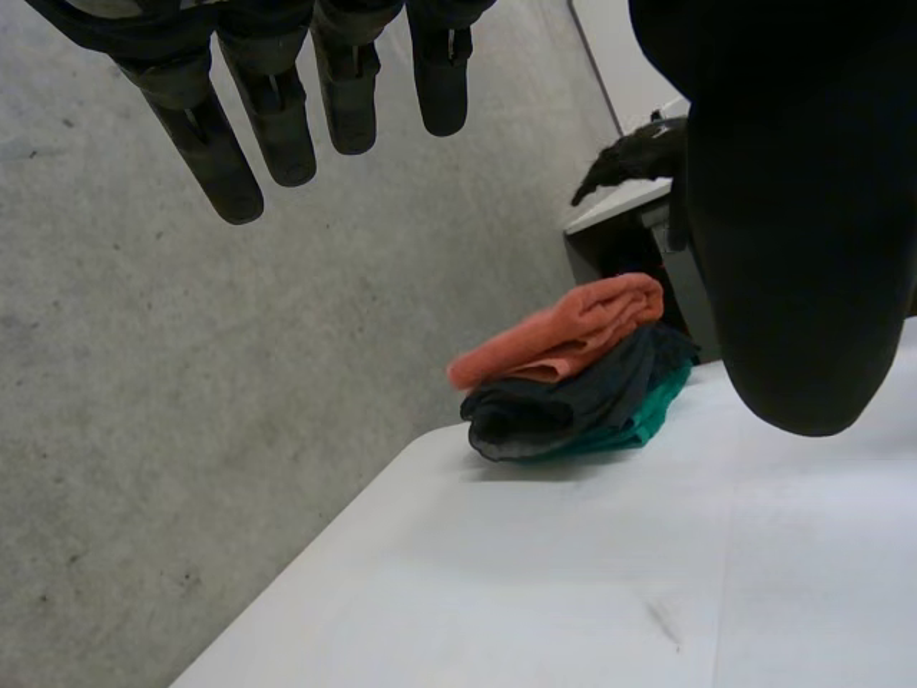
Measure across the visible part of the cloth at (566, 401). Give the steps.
Physical size ≈ 28.5 cm
Edge pixels: (468, 438), (695, 354)
Size in pixels = √((695 − 468)² + (438 − 354)²) = 242 px
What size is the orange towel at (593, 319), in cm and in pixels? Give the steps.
Physical size ≈ 21.3 cm
Edge pixels: (494, 379), (656, 282)
Size in pixels = √((656 − 494)² + (379 − 282)²) = 189 px
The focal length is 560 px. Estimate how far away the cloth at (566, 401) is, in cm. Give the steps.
Distance from the camera = focal length × physical size ÷ size in pixels = 560 × 28.5 ÷ 242 = 66.0 cm
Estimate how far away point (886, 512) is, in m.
0.369
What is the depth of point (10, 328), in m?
0.556
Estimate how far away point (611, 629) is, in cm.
38.1
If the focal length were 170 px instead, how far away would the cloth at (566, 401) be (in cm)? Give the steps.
Distance from the camera = focal length × physical size ÷ size in pixels = 170 × 28.5 ÷ 242 = 20.0 cm
